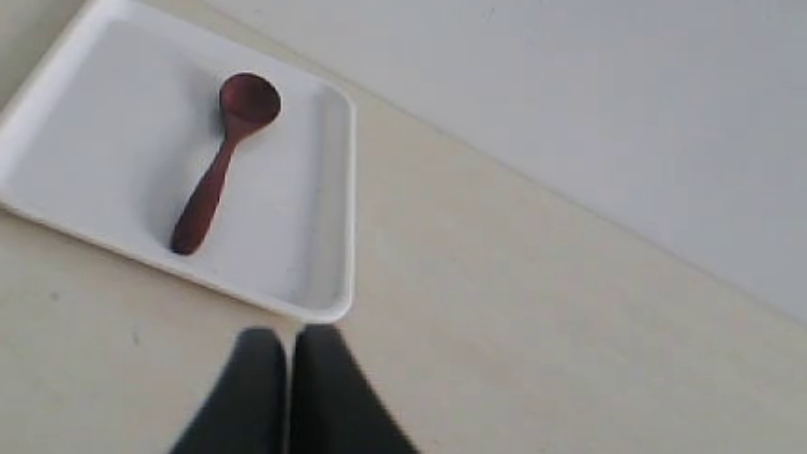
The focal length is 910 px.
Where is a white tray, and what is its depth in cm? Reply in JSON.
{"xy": [97, 153], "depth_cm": 48.8}
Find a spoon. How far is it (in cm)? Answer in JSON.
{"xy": [250, 101], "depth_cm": 57.4}
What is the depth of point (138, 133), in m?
0.519
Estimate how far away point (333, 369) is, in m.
0.102
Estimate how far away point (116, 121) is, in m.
0.520
